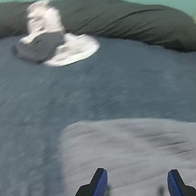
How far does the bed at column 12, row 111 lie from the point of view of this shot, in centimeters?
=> 32
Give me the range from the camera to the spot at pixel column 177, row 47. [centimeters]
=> 84
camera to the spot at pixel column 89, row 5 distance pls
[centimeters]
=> 77
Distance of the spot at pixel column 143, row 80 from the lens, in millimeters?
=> 495
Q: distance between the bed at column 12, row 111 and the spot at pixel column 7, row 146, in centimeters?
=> 9
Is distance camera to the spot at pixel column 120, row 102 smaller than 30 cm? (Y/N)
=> N.
